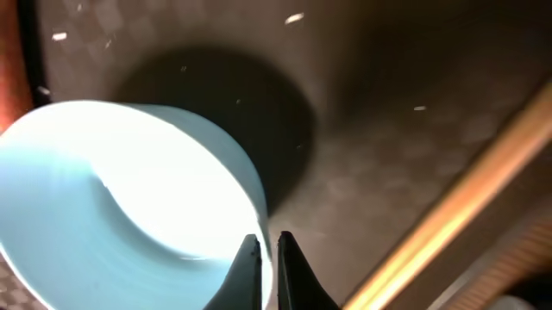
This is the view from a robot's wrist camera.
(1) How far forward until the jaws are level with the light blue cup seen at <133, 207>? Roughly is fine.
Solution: Around 6 centimetres forward.
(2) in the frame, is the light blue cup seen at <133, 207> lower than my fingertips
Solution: No.
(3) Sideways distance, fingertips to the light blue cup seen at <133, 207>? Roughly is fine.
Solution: 8 centimetres to the left or so.
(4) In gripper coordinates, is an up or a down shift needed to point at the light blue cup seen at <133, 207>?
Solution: The gripper should go down.
